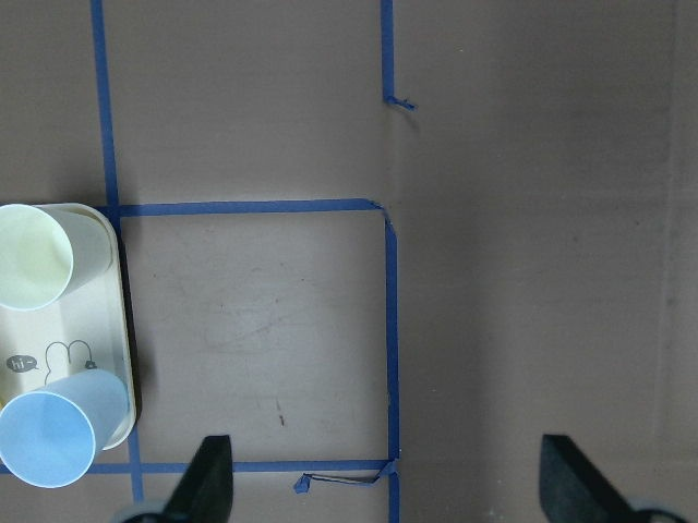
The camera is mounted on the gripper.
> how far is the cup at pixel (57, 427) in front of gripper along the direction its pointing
Something like 25.8cm.
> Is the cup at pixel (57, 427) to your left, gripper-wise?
yep
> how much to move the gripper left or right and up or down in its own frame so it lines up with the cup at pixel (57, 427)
Shift 26.6cm left and 11.3cm down.
